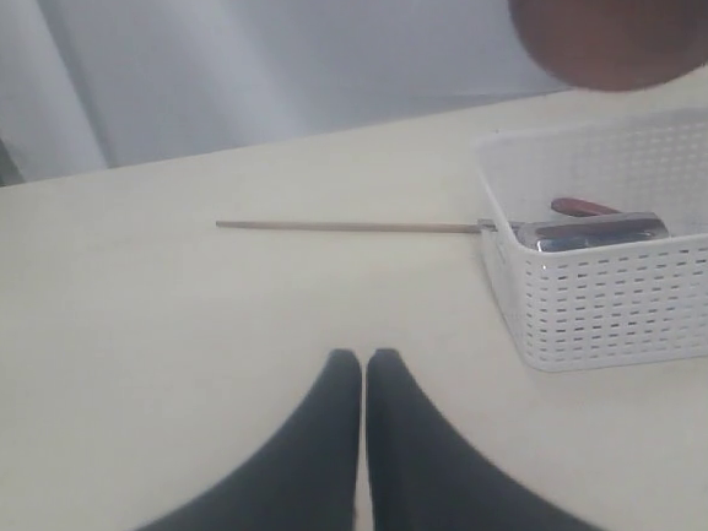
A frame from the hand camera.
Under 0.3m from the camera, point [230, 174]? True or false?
False.
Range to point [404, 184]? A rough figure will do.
About 0.53m.
